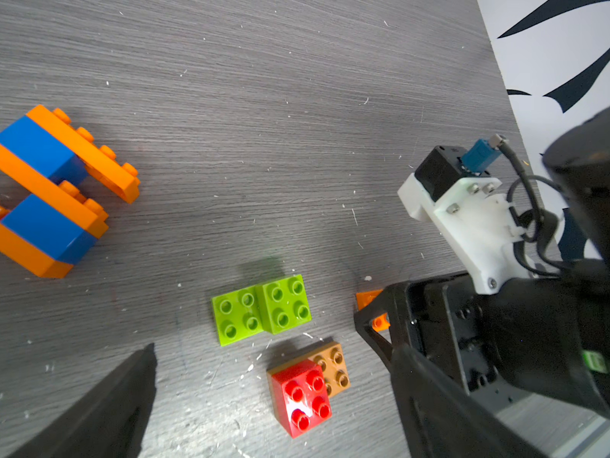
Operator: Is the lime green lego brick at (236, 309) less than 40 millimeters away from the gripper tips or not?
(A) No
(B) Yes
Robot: (A)
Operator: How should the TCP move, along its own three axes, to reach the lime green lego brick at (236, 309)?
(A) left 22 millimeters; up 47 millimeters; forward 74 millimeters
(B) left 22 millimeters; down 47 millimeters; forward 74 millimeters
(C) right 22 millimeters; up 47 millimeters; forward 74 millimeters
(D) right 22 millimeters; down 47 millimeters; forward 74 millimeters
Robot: (B)
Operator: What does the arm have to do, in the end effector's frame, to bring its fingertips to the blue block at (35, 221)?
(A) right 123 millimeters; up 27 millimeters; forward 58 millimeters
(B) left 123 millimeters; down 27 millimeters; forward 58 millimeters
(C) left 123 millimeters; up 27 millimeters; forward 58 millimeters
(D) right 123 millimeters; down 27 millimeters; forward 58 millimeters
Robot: (C)
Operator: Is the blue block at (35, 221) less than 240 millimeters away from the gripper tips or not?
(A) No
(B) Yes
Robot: (B)
